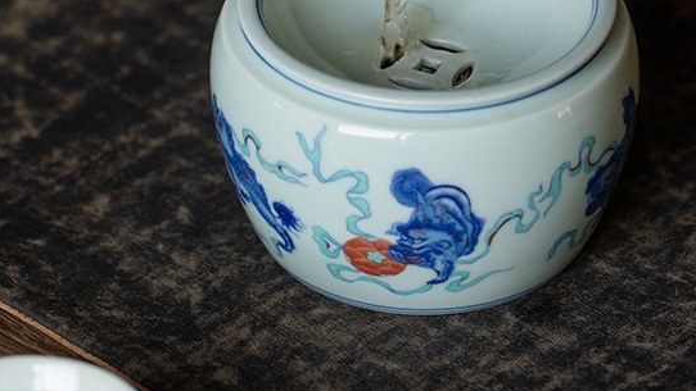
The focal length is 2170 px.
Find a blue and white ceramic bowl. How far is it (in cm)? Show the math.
Location: (450, 110)
Edge pixels: (218, 130), (635, 87)
Size in pixels = √((635 - 218)² + (130 - 87)²) = 419 px
Actual size ≈ 12.0 cm
Distance from the camera = focal length · actual size / size in pixels = 2170 · 12.0 / 419 = 62.1 cm
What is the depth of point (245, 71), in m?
0.617
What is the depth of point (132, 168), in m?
0.695
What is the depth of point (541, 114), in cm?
59.9
